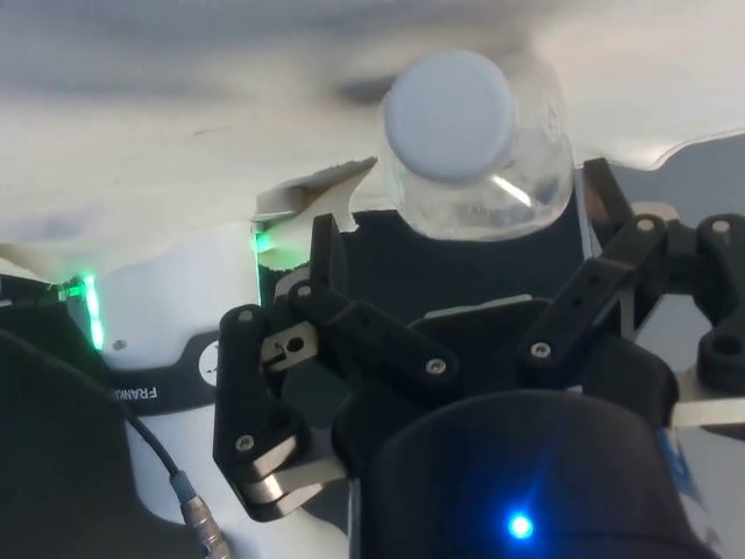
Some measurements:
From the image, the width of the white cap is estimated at 3.1 centimeters.
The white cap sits 17.1 centimeters from the camera.
